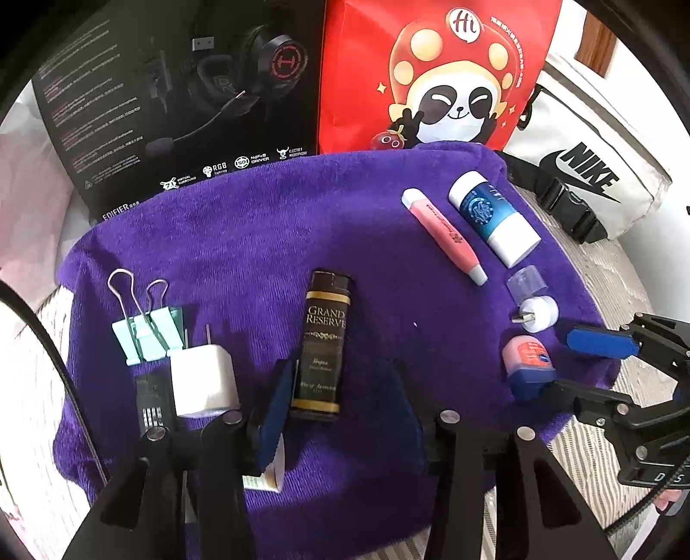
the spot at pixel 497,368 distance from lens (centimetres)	13.6
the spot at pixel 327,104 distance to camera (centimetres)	15.9
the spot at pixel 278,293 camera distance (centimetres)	14.7
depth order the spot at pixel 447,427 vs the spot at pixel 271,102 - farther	spot at pixel 271,102
